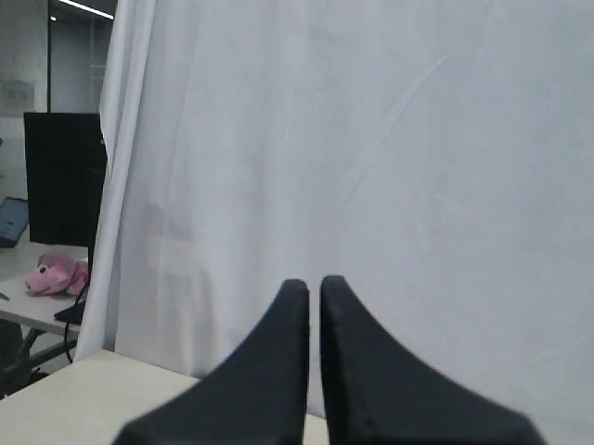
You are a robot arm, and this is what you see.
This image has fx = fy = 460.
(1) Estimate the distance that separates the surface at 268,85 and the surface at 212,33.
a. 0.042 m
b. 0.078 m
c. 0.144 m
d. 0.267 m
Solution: c
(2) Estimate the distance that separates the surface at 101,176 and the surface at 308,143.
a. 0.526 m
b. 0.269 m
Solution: a
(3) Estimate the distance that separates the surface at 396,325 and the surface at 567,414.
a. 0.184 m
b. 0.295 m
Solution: b
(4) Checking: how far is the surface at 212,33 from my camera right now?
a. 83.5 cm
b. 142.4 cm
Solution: a
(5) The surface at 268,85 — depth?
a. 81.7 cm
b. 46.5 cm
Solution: a
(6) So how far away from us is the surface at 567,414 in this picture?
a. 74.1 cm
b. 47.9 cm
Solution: a
